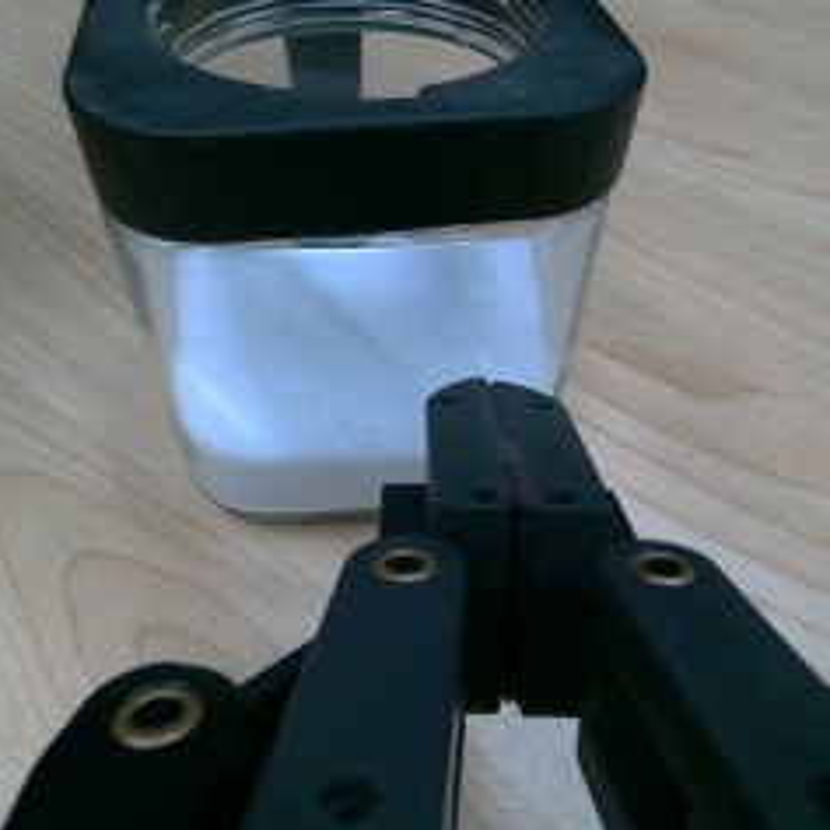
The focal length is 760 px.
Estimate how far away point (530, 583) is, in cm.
8.0
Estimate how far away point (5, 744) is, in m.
0.117
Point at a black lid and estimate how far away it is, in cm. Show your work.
Position in the image: (229, 162)
Endpoints: (75, 120), (632, 120)
Span in the image = 632 - 75 = 557 px
Physical span ≈ 6.6 cm
Distance = focal length × physical span / span in the image = 760 × 6.6 / 557 = 9.0 cm
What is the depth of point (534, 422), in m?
0.098
